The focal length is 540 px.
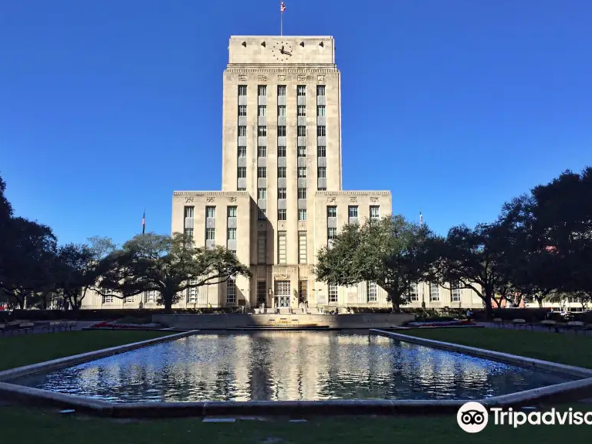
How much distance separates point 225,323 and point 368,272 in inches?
663

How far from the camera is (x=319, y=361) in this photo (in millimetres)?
18322

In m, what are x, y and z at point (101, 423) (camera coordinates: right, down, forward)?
(-3.22, 3.33, 8.80)

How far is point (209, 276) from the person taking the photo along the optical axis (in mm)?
76938

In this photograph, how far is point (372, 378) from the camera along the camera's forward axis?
14.1 metres

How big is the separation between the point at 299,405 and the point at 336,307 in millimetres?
62197

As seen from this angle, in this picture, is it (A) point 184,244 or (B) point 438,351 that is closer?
(B) point 438,351

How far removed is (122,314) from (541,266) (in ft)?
133

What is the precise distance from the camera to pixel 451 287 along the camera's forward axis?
65.4 metres

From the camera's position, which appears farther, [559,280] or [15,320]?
[15,320]

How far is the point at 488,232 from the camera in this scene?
177 feet

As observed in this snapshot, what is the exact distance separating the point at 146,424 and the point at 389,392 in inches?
217

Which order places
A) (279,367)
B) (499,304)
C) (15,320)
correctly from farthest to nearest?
(499,304) > (15,320) > (279,367)

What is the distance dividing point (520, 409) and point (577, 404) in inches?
59.0

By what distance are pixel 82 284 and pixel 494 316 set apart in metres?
44.1

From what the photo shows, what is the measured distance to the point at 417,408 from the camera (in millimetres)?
9644

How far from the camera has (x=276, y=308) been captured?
255 ft

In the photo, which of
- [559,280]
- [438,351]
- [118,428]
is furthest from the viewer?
[559,280]

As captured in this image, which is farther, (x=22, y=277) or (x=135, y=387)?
(x=22, y=277)

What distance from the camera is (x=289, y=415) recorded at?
30.9ft

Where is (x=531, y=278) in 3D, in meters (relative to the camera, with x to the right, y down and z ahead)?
(18.20, 4.36, 41.90)

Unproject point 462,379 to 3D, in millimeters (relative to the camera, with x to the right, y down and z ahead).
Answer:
(4353, 4117, 14123)

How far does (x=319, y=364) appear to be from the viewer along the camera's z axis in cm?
1737
